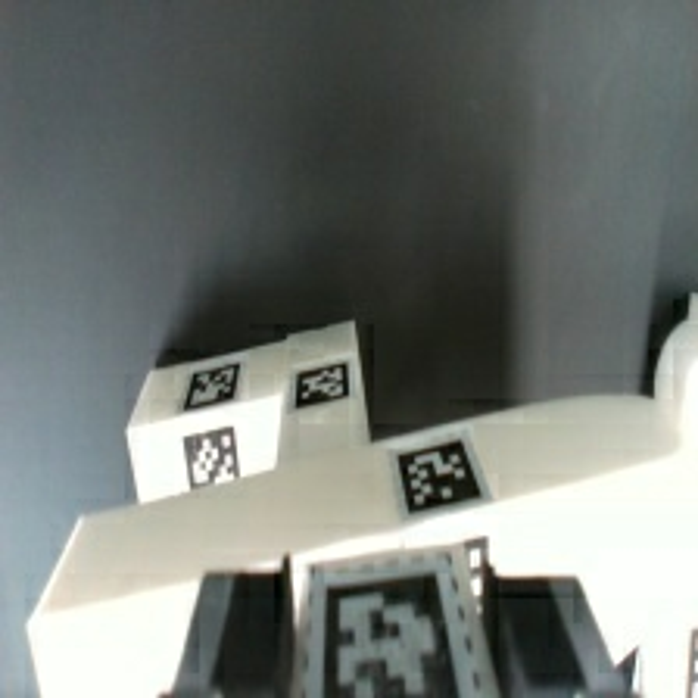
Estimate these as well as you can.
[request] What's the distance to point [116, 66] from the camera position?
[reply] 201 millimeters
[request] point [160, 169] further than 360 millimeters from cam
Reply YES or NO.
[reply] NO
[request] Tell me the distance between the camera and point [468, 534].
[reply] 143 millimeters
[request] From the camera, how far is point [57, 32]?
[reply] 197 millimeters
[request] From the camera's point of view, is point [322, 169] more than 500 millimeters away? Reply YES or NO.
[reply] NO
[request] farther from camera: point [95, 537] than point [515, 182]? Reply YES or NO.
[reply] NO
[request] What is the direct line distance between point [322, 169] and point [57, 32]?
[reply] 110 millimeters
